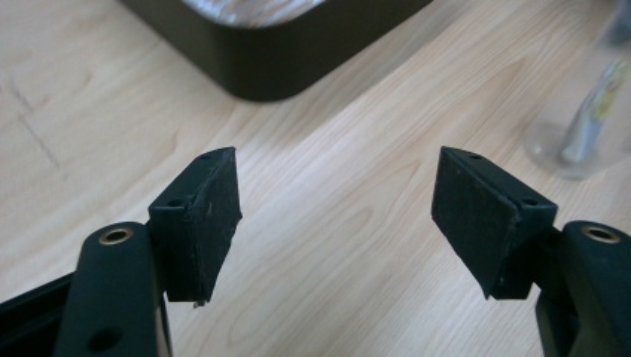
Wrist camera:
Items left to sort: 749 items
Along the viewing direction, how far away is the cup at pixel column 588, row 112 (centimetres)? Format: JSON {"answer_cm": 20}
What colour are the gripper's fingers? Black or very dark
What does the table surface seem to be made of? The table surface seems to be made of light wood or a wood-effect laminate.
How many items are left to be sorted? There are 749 items left to be sorted.
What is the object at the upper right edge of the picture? It appears to be a clear, transparent cup with a small packet in or behind it.
